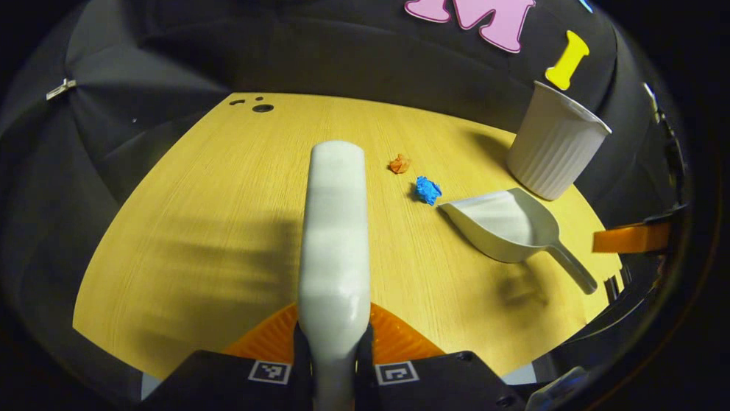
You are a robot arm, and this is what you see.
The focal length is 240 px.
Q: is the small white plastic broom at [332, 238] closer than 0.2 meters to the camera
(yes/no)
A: yes
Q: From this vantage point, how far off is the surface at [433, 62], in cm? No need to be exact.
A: 49 centimeters
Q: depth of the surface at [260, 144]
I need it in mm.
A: 384 millimeters
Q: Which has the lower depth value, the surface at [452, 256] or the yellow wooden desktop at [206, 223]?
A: the yellow wooden desktop at [206, 223]
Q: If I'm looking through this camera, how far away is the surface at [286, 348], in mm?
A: 84 millimeters
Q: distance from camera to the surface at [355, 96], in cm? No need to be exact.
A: 60 centimeters
